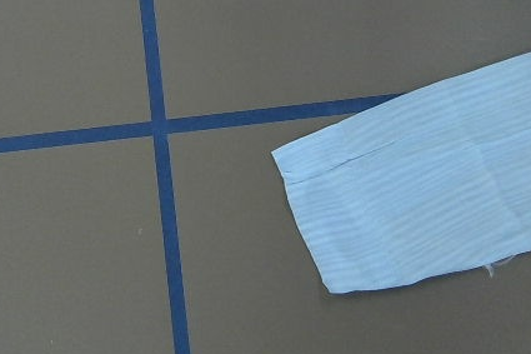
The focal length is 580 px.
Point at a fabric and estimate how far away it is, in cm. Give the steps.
Position in the image: (455, 177)
Opposite edges: (424, 87), (480, 265)
Size in pixels = √((480 − 424)² + (265 − 87)²) = 187 px
Real size ≈ 12.1 cm
Distance from the camera = focal length × real size / size in pixels = 580 × 12.1 / 187 = 37.5 cm
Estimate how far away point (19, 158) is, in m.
0.392
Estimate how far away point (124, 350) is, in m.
0.374
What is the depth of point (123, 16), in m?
0.405
